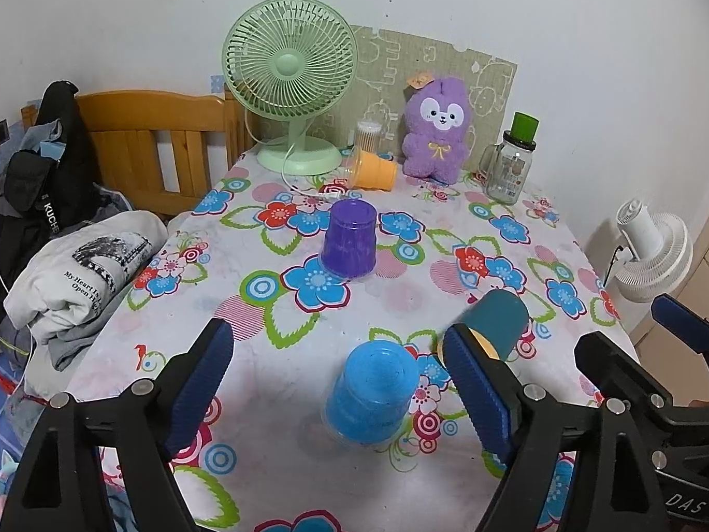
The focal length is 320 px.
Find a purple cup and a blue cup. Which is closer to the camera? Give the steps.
Purple cup: pixel (349, 239), depth ~ 35.6 cm
Blue cup: pixel (372, 392), depth ~ 19.3 cm
Comparison: 19.3 < 35.6
Answer: blue cup
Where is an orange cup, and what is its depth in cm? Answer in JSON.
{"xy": [374, 172], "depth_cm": 53.9}
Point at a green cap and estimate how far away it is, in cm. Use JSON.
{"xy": [525, 127], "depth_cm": 50.7}
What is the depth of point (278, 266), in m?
0.396
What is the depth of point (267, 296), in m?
0.353
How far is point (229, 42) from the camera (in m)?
0.418
